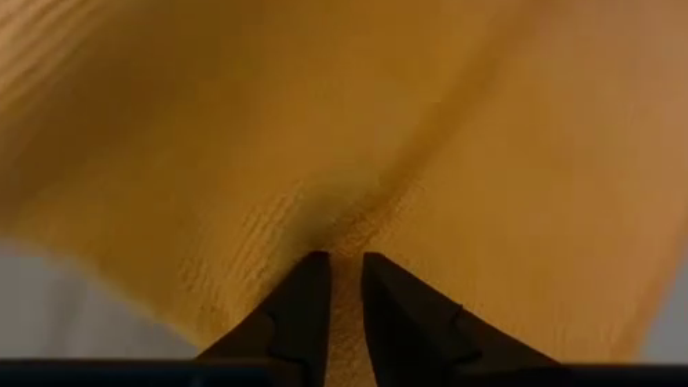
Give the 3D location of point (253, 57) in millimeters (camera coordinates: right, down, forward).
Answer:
(-21, -31, 101)

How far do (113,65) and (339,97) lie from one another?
50mm

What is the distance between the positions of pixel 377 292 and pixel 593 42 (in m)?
0.097

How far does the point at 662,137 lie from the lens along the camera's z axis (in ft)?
0.440

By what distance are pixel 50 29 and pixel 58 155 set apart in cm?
2.7

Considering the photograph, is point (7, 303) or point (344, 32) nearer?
point (7, 303)

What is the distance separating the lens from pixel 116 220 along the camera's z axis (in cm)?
9.2

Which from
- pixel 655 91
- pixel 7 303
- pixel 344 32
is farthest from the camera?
pixel 655 91

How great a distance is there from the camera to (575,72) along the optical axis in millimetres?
126

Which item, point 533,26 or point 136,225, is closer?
point 136,225

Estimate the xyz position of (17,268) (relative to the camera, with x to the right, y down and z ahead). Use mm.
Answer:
(-68, 16, 87)

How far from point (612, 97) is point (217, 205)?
0.111 metres

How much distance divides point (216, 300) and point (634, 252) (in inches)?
4.44

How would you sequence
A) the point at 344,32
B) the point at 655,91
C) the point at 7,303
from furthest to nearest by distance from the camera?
the point at 655,91
the point at 344,32
the point at 7,303

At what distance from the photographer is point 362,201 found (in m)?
0.106

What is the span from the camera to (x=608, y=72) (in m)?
0.130

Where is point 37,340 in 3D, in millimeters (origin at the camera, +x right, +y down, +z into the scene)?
(-64, 31, 88)

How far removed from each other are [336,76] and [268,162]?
2.6cm

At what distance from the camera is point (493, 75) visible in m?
0.119

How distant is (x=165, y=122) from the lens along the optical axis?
9.6 centimetres

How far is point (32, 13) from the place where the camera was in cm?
8.9

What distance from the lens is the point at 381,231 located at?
108 mm

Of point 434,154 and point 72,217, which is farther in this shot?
point 434,154
